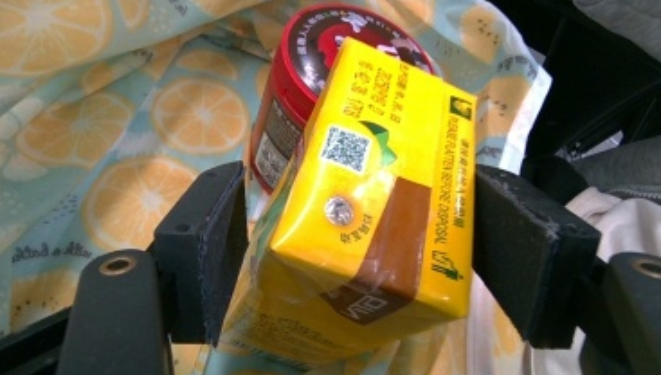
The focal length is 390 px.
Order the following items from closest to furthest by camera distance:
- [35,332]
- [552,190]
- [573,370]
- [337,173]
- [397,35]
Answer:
[35,332] < [337,173] < [397,35] < [573,370] < [552,190]

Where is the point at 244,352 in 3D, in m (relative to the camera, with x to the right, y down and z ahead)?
(-0.035, 0.067, 0.157)

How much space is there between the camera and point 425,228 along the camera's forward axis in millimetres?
82

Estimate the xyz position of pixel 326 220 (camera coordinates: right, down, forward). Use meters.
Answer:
(-0.001, 0.006, 0.076)

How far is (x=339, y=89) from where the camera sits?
9.4cm

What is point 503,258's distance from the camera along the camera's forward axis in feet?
0.269

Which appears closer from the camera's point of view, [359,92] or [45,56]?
[359,92]

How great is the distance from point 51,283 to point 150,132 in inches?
3.06

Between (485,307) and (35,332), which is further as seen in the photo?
(485,307)

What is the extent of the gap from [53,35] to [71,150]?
0.150 feet

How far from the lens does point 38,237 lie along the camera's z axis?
0.496ft

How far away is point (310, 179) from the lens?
0.079m

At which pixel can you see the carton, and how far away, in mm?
[366,206], 80 mm

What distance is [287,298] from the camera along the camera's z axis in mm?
86

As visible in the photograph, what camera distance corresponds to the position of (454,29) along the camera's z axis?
0.632 ft

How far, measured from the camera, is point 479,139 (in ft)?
0.563

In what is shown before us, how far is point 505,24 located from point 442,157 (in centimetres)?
12.6

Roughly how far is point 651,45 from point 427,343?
0.985ft

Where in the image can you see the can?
(312, 51)
